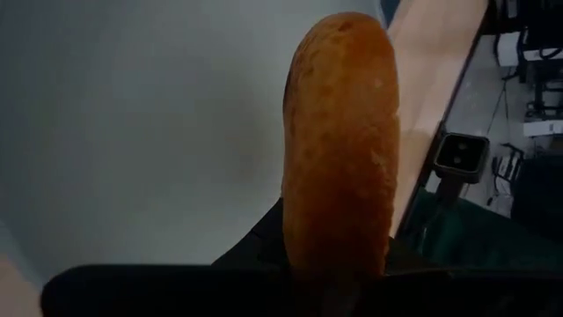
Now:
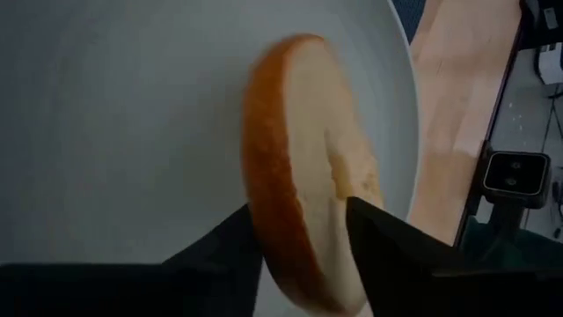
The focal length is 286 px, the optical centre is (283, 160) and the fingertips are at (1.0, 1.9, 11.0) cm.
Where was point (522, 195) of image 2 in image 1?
[463, 172]
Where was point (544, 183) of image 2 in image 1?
[483, 163]
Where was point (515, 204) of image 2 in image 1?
[458, 179]
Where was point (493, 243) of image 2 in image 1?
[436, 211]
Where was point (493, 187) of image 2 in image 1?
[442, 165]
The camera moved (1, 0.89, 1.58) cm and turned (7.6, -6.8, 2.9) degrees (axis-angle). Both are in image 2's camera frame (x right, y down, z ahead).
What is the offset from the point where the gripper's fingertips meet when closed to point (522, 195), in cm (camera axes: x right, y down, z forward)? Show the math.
In image 1: (463, 172)
Lens distortion: small
Corrected for the turn = (463, 172) rotated by (-7.6, 6.8, -2.9) degrees = (519, 202)
Parallax in y = 202 - 195 = 7 px, too small to triangulate
Estimated depth: about 25.8 cm
Right of the camera: about 21.9 cm
Down from the camera: about 3.1 cm
From the fingertips = (right, down, depth) - fingertips = (21.9, 3.1, 25.8) - (1.0, 1.9, 11.0) = (20.9, 1.2, 14.8) cm
Between the fingers? no
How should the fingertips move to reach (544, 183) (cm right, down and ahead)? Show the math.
In image 1: (483, 163)
Lens distortion: small
Corrected for the turn = (483, 163) rotated by (-7.6, 6.8, -2.9) degrees = (541, 191)
Parallax in y = 191 - 183 = 8 px, too small to triangulate
Estimated depth: about 25.3 cm
Right of the camera: about 23.5 cm
Down from the camera: about 2.0 cm
From the fingertips = (right, down, depth) - fingertips = (23.5, 2.0, 25.3) - (1.0, 1.9, 11.0) = (22.5, 0.1, 14.3) cm
Between the fingers? no
